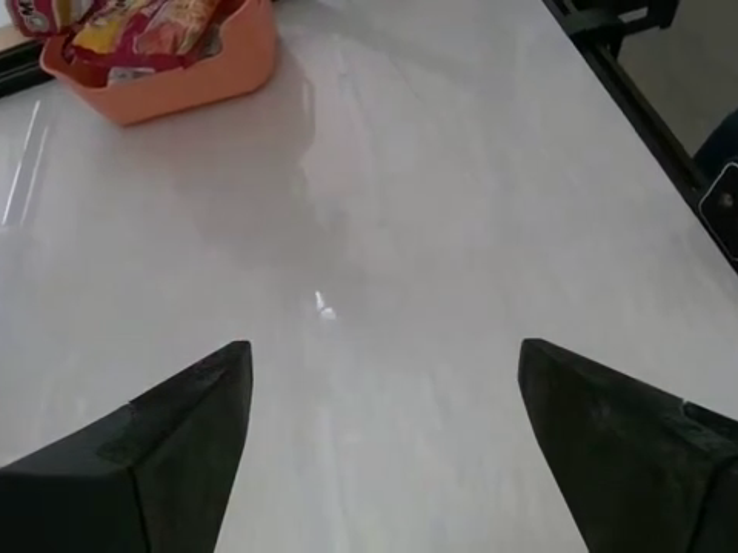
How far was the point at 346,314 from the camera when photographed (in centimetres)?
32.4

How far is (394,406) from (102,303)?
243 mm

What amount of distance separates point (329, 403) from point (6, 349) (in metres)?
0.268

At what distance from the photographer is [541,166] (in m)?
0.352

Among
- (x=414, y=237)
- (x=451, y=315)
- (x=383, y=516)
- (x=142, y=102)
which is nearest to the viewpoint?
(x=383, y=516)

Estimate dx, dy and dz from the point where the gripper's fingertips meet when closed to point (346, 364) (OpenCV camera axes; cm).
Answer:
(-1.9, 3.4, 19.6)

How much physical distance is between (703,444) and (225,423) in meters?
0.071

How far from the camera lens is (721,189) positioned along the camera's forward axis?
28.6 centimetres

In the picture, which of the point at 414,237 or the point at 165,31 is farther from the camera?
the point at 165,31

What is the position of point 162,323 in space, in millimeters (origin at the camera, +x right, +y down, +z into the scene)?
(-149, 34, 351)

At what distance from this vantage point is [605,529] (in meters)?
0.080

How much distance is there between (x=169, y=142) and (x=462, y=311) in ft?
1.044

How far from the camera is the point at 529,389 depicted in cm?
10.4

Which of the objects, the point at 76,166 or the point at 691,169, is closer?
the point at 691,169

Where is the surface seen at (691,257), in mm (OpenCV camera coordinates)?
(186, -11, 295)

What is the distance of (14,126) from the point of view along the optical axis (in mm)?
528

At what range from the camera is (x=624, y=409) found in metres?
0.074

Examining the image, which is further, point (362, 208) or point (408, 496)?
point (362, 208)

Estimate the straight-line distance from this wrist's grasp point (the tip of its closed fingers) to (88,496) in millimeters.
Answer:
70

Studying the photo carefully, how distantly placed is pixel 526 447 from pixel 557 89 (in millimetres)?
269

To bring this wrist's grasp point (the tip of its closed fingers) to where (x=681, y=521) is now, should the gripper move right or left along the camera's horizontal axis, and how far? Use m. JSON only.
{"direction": "right", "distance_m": 0.035}

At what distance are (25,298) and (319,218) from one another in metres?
0.253

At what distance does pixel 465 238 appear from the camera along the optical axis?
0.334 meters

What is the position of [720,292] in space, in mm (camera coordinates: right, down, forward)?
(193, 9, 282)

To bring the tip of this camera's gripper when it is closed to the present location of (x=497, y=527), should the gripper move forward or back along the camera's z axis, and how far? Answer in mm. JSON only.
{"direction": "forward", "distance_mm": 135}

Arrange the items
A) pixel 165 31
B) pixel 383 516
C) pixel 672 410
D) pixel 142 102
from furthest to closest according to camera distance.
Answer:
pixel 142 102, pixel 165 31, pixel 383 516, pixel 672 410

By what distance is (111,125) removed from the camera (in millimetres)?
489
